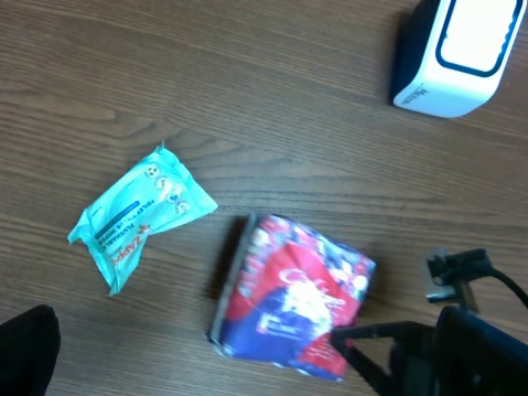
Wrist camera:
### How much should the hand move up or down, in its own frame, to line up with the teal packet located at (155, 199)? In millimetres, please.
down by 72 mm

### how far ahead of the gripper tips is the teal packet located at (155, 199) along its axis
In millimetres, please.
224 mm

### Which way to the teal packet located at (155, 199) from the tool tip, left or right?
left

